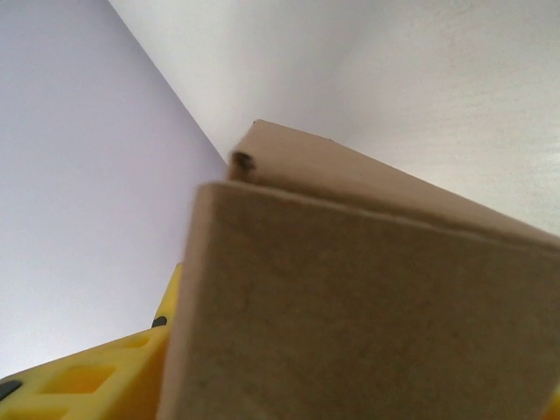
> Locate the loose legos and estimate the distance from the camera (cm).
No loose legos in view, so I can't say.
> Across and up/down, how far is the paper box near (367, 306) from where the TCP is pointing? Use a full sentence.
Aiming the tool tip at the paper box near (367, 306) without moving forward requires 1.2 centimeters to the right and 3.7 centimeters up.
